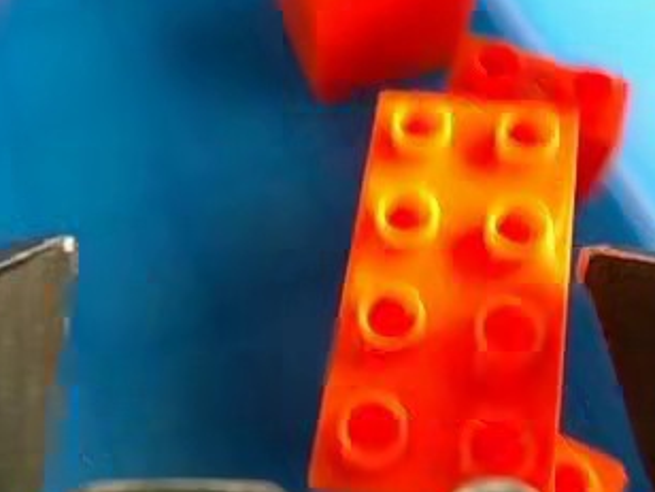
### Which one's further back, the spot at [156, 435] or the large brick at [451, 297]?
spot at [156, 435]

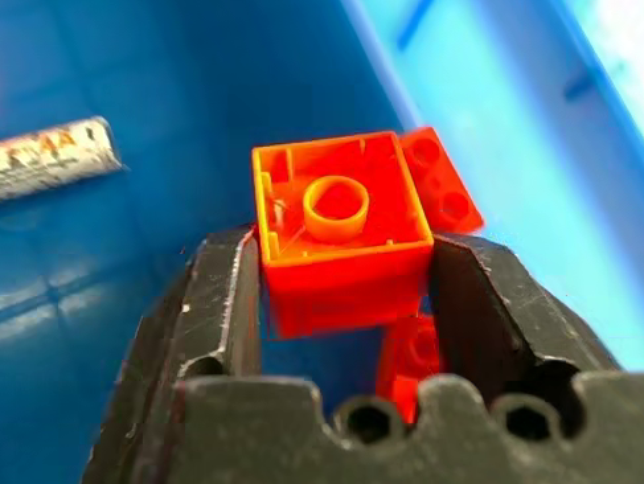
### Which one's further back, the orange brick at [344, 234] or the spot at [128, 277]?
spot at [128, 277]

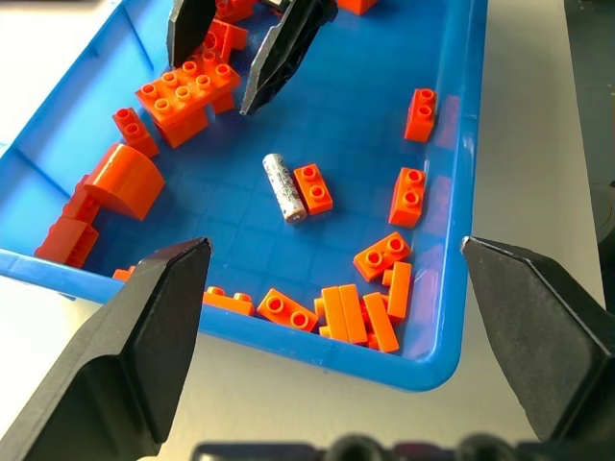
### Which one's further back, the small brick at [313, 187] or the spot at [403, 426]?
small brick at [313, 187]

